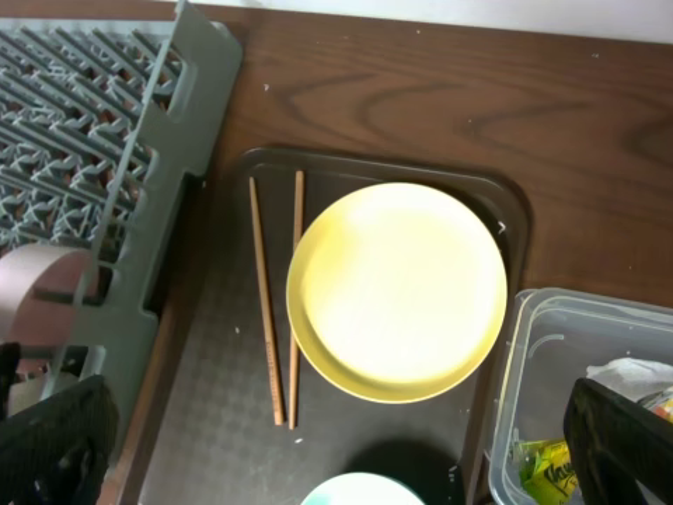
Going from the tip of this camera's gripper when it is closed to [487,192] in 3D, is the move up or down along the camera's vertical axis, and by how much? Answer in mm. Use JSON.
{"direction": "up", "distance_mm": 87}

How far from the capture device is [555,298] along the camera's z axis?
27.5cm

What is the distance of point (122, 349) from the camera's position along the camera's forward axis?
1.396 ft

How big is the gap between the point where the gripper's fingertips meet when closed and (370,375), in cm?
30.5

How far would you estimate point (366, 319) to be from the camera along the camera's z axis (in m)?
0.403

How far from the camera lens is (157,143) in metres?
0.423

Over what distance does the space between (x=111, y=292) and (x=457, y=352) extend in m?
0.307

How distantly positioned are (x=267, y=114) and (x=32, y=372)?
0.325 meters

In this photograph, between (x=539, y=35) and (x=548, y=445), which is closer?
(x=548, y=445)

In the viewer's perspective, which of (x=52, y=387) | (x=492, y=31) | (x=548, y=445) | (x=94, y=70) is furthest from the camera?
(x=94, y=70)

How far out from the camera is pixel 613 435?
0.256 ft

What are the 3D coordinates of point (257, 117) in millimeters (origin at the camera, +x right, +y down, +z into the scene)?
(-85, -146, 489)

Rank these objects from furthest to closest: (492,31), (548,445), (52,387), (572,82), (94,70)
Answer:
(94,70)
(492,31)
(572,82)
(52,387)
(548,445)

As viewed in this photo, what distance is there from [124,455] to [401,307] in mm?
306

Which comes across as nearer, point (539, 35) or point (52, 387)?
point (52, 387)

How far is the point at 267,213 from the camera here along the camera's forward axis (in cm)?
45.7

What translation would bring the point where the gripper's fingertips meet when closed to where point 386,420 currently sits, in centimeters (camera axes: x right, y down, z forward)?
(4.2, 10.5, 28.5)

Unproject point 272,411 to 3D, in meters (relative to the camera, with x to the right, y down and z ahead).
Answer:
(-0.057, 0.143, 0.408)

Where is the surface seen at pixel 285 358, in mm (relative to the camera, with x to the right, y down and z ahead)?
(-47, 97, 416)

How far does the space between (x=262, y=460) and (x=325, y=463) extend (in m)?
0.058

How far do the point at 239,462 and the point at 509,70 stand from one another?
435 mm

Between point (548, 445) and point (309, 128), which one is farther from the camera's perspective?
point (309, 128)

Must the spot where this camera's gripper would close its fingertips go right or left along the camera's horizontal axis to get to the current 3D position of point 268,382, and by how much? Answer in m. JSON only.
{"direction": "left", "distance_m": 0.061}

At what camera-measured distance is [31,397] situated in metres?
0.384

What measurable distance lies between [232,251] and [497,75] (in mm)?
306

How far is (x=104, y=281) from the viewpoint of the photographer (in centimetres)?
41.0

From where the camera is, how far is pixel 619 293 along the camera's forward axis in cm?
35.4
